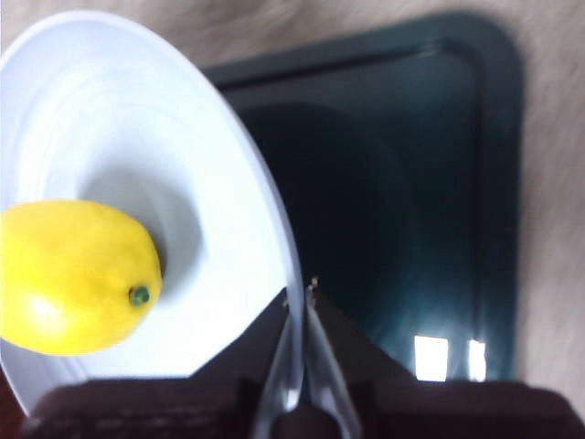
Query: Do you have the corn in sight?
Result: No.
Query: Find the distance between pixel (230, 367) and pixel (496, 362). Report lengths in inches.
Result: Roughly 4.0 inches.
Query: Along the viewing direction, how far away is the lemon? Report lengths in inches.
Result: Roughly 5.8 inches.
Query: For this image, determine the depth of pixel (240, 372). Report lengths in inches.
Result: Roughly 3.2 inches.
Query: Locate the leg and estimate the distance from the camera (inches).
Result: Can't see any leg.
